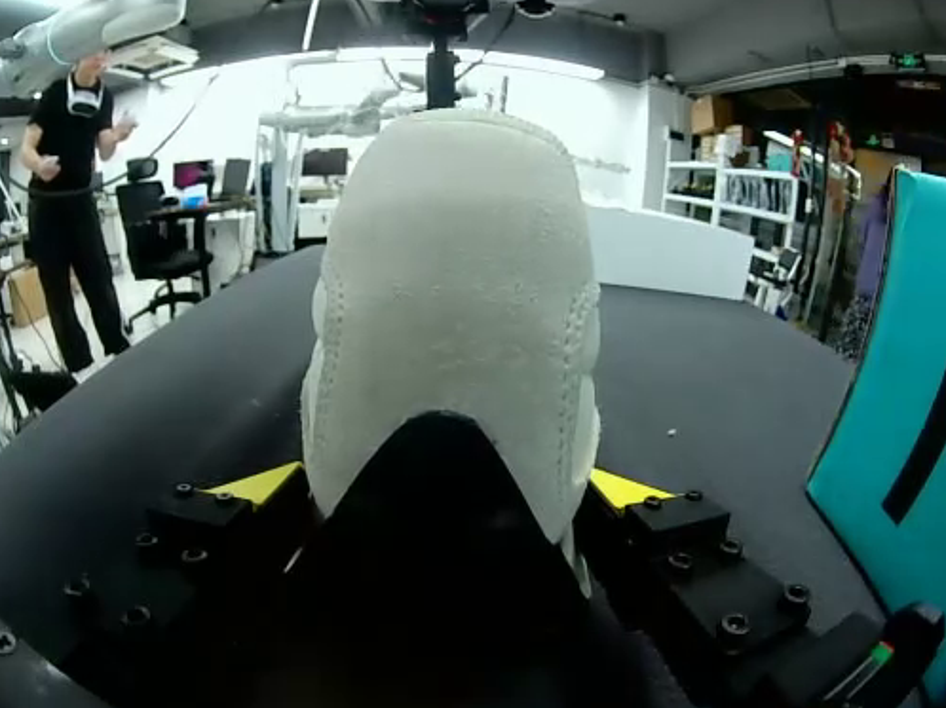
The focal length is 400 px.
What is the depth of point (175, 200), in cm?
169.9
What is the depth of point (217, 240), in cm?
231.0
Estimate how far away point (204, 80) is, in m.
3.738
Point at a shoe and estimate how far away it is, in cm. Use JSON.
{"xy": [449, 302], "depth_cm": 7.8}
